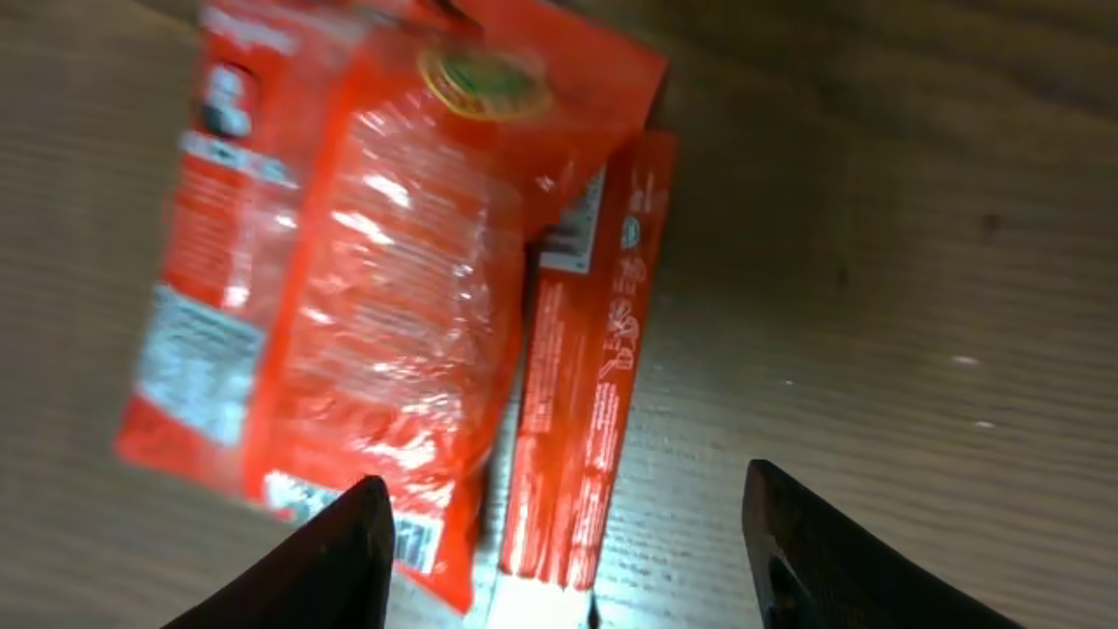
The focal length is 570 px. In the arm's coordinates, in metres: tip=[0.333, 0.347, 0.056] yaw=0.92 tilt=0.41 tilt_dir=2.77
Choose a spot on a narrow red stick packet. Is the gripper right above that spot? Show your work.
Narrow red stick packet: at (603, 243)
Where the gripper would land: (578, 439)
Gap right in the image ≈ 0.006 m
Gap up in the image ≈ 0.051 m
Image right, in the arm's axes = (cos(yaw), sin(yaw)) = (cos(0.92), sin(0.92)) = (0.606, 0.796)
Image up, in the arm's axes = (-sin(yaw), cos(yaw)) = (-0.796, 0.606)
Move = gap right * image right + gap up * image up = 0.006 * (0.606, 0.796) + 0.051 * (-0.796, 0.606) = (-0.037, 0.036) m
New position = tip + move = (0.333, 0.347) + (-0.037, 0.036) = (0.296, 0.383) m
Distance to move = sqrt((-0.037)^2 + 0.036^2) = 0.052 m
Lined up (within 0.02 m)? 0.052 >= 0.02, so no
